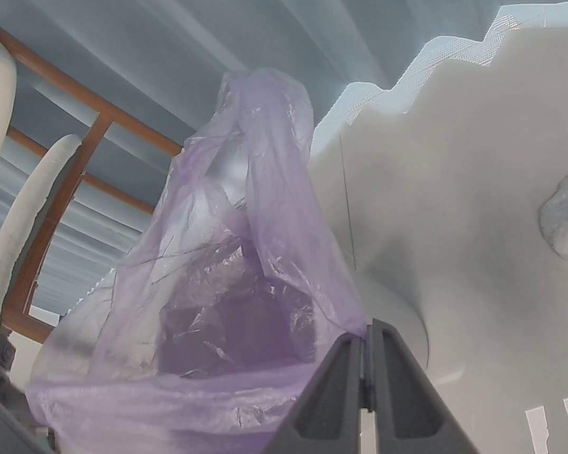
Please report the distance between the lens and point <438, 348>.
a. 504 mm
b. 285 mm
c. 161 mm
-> b.
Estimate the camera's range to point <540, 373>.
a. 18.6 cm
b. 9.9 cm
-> a.
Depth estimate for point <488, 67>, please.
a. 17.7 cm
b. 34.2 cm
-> b.
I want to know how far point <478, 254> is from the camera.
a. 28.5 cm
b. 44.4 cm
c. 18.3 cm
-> a.
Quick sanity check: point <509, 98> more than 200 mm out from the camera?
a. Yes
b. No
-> a.
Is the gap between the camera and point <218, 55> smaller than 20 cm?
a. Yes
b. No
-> b.
